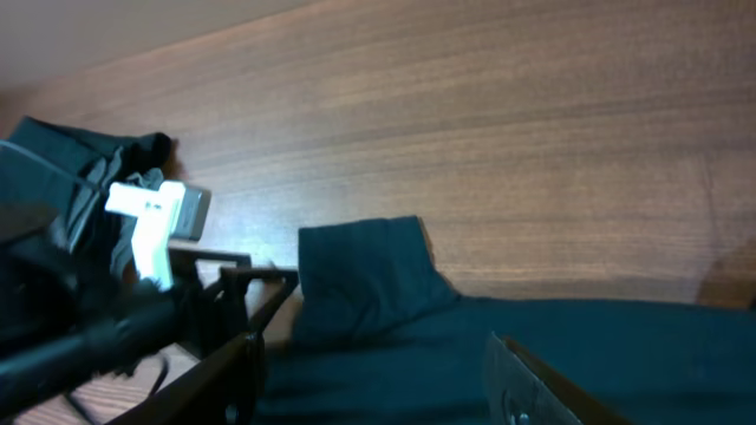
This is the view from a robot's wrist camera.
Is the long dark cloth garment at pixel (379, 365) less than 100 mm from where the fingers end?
no
